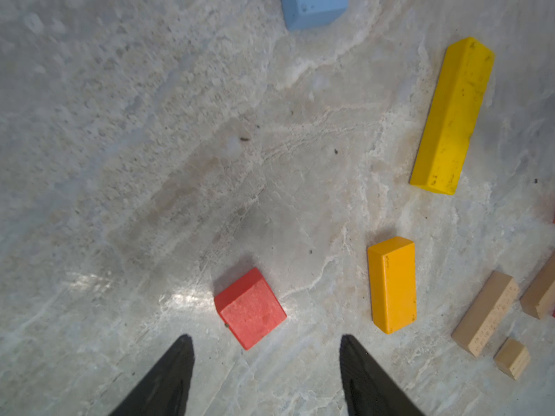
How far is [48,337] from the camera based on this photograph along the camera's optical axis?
10.4 centimetres

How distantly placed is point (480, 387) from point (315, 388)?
0.226 m

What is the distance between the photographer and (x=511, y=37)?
188 mm

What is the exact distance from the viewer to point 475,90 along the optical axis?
0.161m

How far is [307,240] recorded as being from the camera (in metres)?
0.149

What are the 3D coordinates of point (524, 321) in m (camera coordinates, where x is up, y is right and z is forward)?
(-0.122, 0.284, 0.278)

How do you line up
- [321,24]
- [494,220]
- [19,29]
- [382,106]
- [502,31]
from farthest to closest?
[494,220] → [502,31] → [382,106] → [321,24] → [19,29]

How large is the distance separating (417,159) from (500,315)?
0.578ft

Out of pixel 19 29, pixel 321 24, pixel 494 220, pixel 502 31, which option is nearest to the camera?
pixel 19 29

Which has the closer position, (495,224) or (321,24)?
(321,24)

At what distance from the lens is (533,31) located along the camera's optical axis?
19.6cm

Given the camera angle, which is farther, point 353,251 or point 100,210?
point 353,251

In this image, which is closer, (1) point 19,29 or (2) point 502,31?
(1) point 19,29

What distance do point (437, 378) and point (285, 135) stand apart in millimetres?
266

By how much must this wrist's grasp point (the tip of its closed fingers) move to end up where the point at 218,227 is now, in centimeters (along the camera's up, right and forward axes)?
(4.2, -2.9, 3.2)

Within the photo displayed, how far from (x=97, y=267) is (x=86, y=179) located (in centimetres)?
3.9

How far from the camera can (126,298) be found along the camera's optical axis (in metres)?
0.114

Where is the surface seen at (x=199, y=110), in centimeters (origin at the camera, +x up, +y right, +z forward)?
(4.5, -3.8, 11.3)

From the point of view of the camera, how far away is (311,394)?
0.173 m

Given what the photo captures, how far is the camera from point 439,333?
22.0cm

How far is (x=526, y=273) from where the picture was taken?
0.260 m

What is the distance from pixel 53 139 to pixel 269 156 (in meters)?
0.096

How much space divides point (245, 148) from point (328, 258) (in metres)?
0.087

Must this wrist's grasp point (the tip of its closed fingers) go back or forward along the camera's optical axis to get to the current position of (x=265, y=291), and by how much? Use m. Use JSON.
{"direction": "forward", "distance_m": 0.032}

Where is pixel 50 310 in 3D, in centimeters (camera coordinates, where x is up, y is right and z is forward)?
(-4.4, -10.5, 10.3)

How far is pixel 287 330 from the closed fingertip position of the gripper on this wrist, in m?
0.066

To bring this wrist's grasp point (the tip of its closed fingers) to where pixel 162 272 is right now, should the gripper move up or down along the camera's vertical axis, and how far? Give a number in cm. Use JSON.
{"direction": "up", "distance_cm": 2.0}
